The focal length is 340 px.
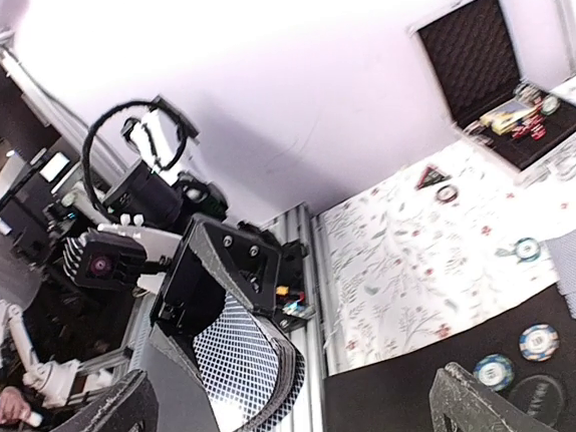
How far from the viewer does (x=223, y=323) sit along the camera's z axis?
210 mm

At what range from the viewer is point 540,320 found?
0.303 m

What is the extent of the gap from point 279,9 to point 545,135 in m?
0.500

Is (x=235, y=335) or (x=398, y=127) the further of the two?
(x=398, y=127)

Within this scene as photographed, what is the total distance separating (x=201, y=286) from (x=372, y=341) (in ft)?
0.929

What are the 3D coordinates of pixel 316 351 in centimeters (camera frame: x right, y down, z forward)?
(4.1, 19.6, 47.0)

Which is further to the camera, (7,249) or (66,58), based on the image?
(7,249)

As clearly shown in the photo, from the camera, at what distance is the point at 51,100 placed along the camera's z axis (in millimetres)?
592

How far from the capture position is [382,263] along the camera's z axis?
517mm

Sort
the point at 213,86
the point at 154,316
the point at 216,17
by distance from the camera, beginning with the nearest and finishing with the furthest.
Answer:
the point at 154,316, the point at 216,17, the point at 213,86

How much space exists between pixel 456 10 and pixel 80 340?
3587 millimetres

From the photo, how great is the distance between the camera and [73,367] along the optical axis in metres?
0.821

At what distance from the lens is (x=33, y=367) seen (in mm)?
729

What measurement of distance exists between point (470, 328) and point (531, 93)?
0.459 m

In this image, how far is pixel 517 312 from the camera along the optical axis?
0.330 meters

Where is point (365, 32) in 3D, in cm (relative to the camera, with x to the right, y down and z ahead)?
(13.7, -32.5, 53.6)

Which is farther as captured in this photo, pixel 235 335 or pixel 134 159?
pixel 134 159

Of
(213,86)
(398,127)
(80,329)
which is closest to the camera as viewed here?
(213,86)

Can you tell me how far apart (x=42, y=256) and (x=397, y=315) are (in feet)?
12.081

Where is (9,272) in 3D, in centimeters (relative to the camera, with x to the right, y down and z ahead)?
(-224.7, 45.4, 210.1)

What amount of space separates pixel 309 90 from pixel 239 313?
51.4 centimetres

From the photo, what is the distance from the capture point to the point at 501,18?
46.6 centimetres

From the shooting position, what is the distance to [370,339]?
1.425 ft
